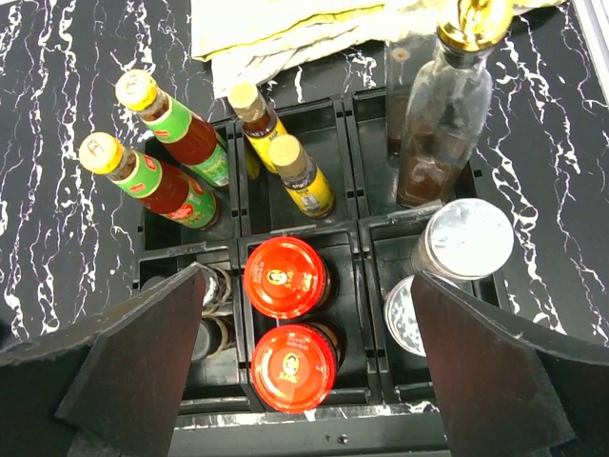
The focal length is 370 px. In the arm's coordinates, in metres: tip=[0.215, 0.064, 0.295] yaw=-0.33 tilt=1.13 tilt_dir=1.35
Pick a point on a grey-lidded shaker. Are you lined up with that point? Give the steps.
Grey-lidded shaker: pixel (466, 242)
Where the gripper would land, going straight down: (354, 307)
Offset right in the picture ≈ 0.088 m
Offset up in the picture ≈ 0.040 m
Picture right, in the arm's axes = (cos(yaw), sin(yaw)) = (cos(-0.33), sin(-0.33)) = (0.946, -0.324)
Picture up, in the arm's axes = (-sin(yaw), cos(yaw)) = (0.324, 0.946)
Move = offset right * picture right + offset up * picture up = 0.088 * (0.946, -0.324) + 0.040 * (0.324, 0.946) = (0.096, 0.009) m
Target = tip + move = (0.215, 0.064) + (0.096, 0.009) = (0.311, 0.073) m
Distance to move = sqrt(0.096^2 + 0.009^2) = 0.096 m
Lined up (within 0.02 m)? 0.096 >= 0.02, so no
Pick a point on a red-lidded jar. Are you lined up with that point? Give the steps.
Red-lidded jar: pixel (286, 273)
Where the gripper would land, going straight down: (354, 307)
Offset right in the picture ≈ -0.045 m
Offset up in the picture ≈ 0.024 m
Picture right, in the arm's axes = (cos(yaw), sin(yaw)) = (cos(-0.33), sin(-0.33)) = (0.946, -0.324)
Picture up, in the arm's axes = (-sin(yaw), cos(yaw)) = (0.324, 0.946)
Move = offset right * picture right + offset up * picture up = -0.045 * (0.946, -0.324) + 0.024 * (0.324, 0.946) = (-0.035, 0.037) m
Target = tip + move = (0.215, 0.064) + (-0.035, 0.037) = (0.180, 0.101) m
Distance to move = sqrt((-0.035)^2 + 0.037^2) = 0.051 m
Lined up (within 0.02 m)? 0.051 >= 0.02, so no
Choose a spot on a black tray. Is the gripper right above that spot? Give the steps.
Black tray: pixel (337, 243)
Where the gripper would land, going straight down: (354, 307)
Offset right in the picture ≈ -0.017 m
Offset up in the picture ≈ 0.065 m
Picture right, in the arm's axes = (cos(yaw), sin(yaw)) = (cos(-0.33), sin(-0.33)) = (0.946, -0.324)
Picture up, in the arm's axes = (-sin(yaw), cos(yaw)) = (0.324, 0.946)
Move = offset right * picture right + offset up * picture up = -0.017 * (0.946, -0.324) + 0.065 * (0.324, 0.946) = (0.005, 0.067) m
Target = tip + move = (0.215, 0.064) + (0.005, 0.067) = (0.220, 0.131) m
Distance to move = sqrt(0.005^2 + 0.067^2) = 0.067 m
Lined up (within 0.02 m)? 0.067 >= 0.02, so no
